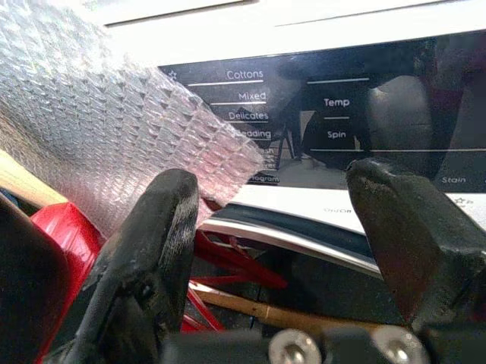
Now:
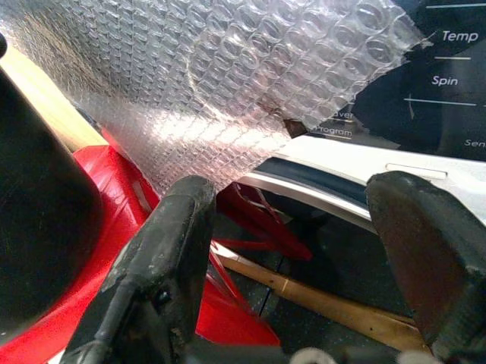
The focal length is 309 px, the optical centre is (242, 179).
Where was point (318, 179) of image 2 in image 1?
[270, 219]
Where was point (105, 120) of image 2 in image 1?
[59, 185]
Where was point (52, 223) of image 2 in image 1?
[13, 295]
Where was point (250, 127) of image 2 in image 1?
hidden
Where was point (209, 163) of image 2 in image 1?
hidden
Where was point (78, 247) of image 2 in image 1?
[44, 314]
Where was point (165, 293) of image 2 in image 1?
on the gripper
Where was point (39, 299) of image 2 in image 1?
out of view
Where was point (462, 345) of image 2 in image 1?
on the gripper
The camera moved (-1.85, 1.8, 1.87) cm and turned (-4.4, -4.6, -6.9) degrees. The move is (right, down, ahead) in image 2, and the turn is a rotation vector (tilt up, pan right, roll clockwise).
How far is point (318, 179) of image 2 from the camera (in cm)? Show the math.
Same point in image 1: (270, 219)
Lens distortion: small
Corrected for the turn = (270, 219) rotated by (4.4, 4.6, 6.9) degrees = (291, 200)
Shift in x = 291 - 318 = -27 px
Pixels from centre = 291 - 242 = 49 px
Depth = (focal length * move right - pixels from centre * move ahead) / shift = (309 * (-1.85) - 49 * 1.87) / (-27) = (-571.65 - 91.63) / (-27) = -663.28 / (-27) = 24.6 cm
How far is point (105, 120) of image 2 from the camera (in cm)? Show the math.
Same point in image 1: (59, 185)
Lens distortion: small
Corrected for the turn = (59, 185) rotated by (4.4, 4.6, 6.9) degrees = (92, 142)
Shift in y = 142 - 120 = 22 px
Pixels from centre = 142 - 179 = -37 px
Depth = (focal length * move down - pixels from centre * move ahead) / shift = (309 * 1.8 - (-37) * 1.87) / 22 = (556.2 - (-69.19)) / 22 = 625.39 / 22 = 28.4 cm
